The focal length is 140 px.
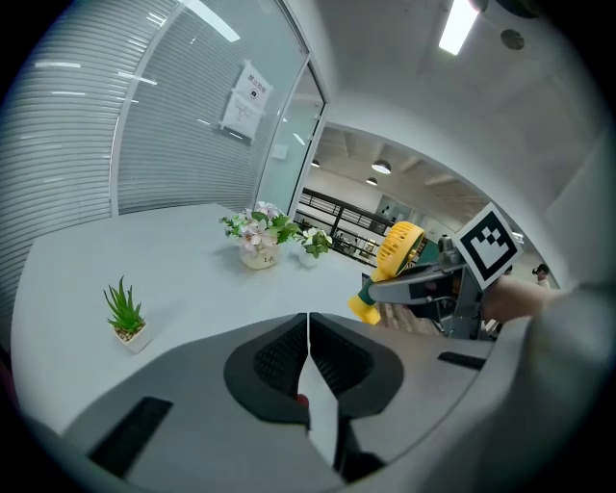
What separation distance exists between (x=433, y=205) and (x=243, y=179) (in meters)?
4.97

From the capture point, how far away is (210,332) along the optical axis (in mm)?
216

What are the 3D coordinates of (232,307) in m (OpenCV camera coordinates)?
(-0.163, 0.139, 0.286)

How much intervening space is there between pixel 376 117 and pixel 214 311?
2.68m

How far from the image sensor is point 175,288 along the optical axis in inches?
10.18

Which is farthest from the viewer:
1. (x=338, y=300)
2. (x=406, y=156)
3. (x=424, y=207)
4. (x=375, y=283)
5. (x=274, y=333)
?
(x=424, y=207)

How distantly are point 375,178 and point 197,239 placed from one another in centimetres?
451.2

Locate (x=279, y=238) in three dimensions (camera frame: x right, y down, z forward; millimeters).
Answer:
(-81, -19, 435)

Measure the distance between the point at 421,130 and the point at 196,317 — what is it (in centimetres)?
288.1

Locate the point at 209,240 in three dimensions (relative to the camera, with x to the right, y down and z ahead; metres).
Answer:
(-0.358, -0.016, 0.480)

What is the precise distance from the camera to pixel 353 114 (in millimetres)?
1664

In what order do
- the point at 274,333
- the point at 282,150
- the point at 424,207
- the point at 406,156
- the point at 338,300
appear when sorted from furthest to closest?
the point at 424,207 > the point at 406,156 > the point at 282,150 > the point at 338,300 > the point at 274,333

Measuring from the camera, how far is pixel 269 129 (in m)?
1.02

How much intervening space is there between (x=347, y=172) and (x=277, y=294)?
441.6 cm

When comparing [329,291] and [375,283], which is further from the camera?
[329,291]

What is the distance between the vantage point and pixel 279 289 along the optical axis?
393 mm

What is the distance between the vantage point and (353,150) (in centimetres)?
369.9

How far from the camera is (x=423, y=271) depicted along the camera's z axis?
0.528 ft

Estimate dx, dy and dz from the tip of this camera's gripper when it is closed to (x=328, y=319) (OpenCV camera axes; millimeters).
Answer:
(8, 0, -13)

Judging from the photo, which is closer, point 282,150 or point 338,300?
point 338,300

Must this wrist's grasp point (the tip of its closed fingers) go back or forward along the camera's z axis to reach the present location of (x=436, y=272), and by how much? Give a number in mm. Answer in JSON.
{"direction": "forward", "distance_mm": 28}

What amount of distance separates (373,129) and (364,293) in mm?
2425

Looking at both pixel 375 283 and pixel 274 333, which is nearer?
pixel 274 333

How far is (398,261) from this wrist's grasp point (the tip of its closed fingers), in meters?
0.13

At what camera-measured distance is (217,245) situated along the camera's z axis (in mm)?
474

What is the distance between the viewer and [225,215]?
29.23 inches

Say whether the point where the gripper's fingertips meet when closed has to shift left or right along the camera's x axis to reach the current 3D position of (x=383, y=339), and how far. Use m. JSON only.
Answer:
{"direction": "right", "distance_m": 0.031}
